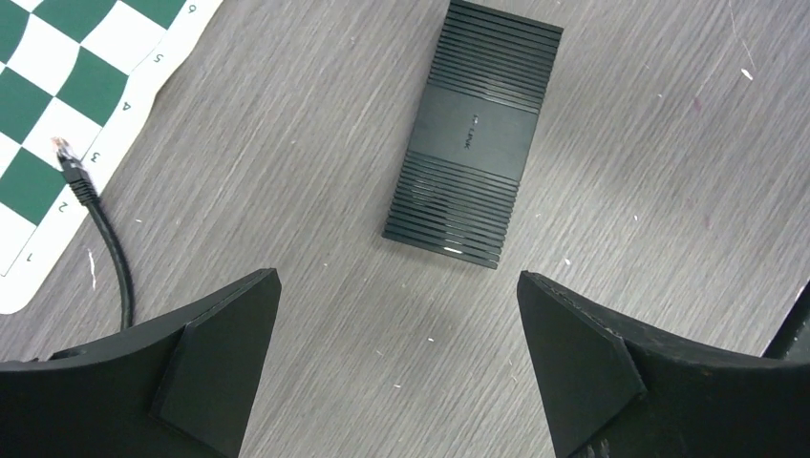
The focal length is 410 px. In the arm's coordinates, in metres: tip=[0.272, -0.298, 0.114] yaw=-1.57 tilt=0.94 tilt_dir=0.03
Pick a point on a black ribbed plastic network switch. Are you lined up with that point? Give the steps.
Black ribbed plastic network switch: pixel (496, 48)
Where the gripper would land if lowered vertically: (405, 270)
Offset right in the image ≈ 0.051 m
Offset up in the image ≈ 0.123 m
Image right, in the arm's axes = (cos(yaw), sin(yaw)) = (cos(-1.57), sin(-1.57)) = (0.001, -1.000)
Image up, in the arm's axes = (-sin(yaw), cos(yaw)) = (1.000, 0.001)
Move = offset right × image right + offset up × image up = 0.051 × (0.001, -1.000) + 0.123 × (1.000, 0.001) = (0.123, -0.051) m
New position = tip + move = (0.272, -0.298) + (0.123, -0.051) = (0.395, -0.349) m
Distance to move = √(0.123² + (-0.051)²) = 0.133 m
Lined up (within 0.02 m)? 0.133 ≥ 0.02, so no
